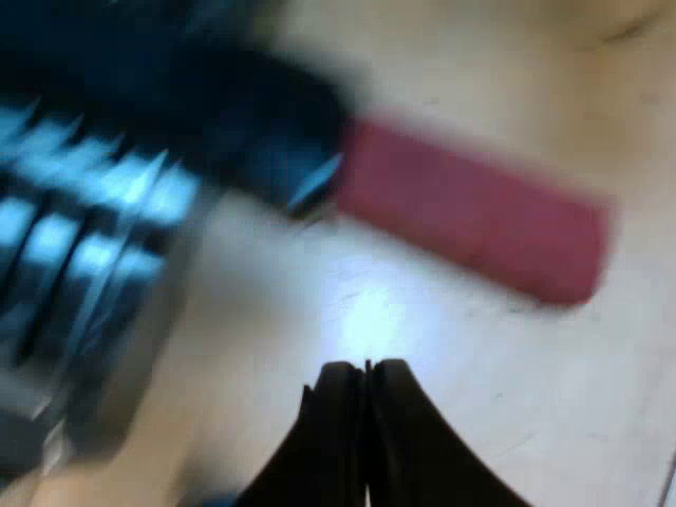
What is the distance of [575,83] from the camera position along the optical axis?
0.319m

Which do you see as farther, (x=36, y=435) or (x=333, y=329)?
(x=333, y=329)

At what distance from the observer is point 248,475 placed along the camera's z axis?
10.98 inches

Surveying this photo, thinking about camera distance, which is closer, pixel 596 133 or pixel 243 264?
pixel 243 264

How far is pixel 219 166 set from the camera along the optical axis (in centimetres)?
25.1

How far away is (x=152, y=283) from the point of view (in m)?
0.232

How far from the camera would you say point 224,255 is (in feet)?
0.936

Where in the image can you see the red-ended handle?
(475,211)

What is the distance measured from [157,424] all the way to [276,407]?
5.0cm

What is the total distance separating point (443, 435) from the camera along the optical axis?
8.9cm

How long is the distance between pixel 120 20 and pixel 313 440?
19.9cm

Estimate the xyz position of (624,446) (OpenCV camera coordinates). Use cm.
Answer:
(13.2, 8.4, 30.5)

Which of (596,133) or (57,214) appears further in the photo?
(596,133)

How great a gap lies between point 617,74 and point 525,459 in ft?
0.638

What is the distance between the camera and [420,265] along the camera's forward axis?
299mm

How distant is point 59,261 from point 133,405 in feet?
0.248

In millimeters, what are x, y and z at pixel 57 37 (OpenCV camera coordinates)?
(-102, -82, 228)

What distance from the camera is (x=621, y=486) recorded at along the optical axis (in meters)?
0.303
